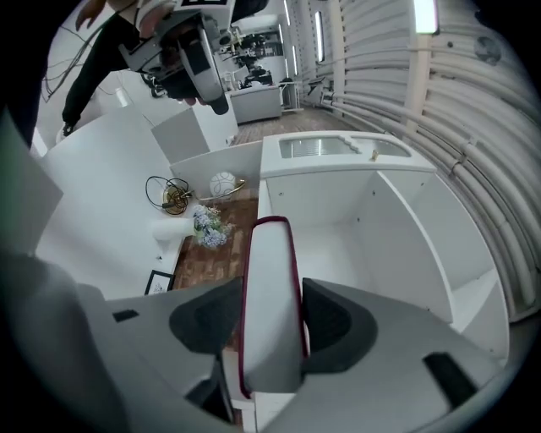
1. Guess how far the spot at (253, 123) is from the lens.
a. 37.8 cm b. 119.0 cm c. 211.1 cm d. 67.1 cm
c. 211.1 cm
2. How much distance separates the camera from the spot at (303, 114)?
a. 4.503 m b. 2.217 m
b. 2.217 m
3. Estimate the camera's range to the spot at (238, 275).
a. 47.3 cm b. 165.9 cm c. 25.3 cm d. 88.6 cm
a. 47.3 cm
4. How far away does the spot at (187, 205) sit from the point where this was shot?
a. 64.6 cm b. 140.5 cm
a. 64.6 cm
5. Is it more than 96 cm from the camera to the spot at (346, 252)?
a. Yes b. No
b. No
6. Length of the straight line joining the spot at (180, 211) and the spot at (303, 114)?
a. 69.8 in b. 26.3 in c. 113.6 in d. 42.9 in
c. 113.6 in
